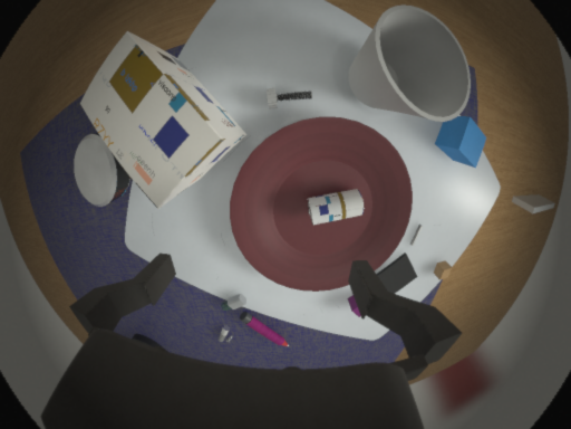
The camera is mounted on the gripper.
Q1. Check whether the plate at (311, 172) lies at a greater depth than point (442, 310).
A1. no

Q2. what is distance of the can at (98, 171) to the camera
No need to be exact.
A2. The can at (98, 171) sits about 6in away.

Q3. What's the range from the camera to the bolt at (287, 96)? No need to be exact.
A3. Estimated at 6in.

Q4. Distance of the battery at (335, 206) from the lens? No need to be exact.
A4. The depth is 7in.

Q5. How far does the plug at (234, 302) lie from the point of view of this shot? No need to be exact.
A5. It's 10in away.

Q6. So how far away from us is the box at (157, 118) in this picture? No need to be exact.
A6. It's 4in away.

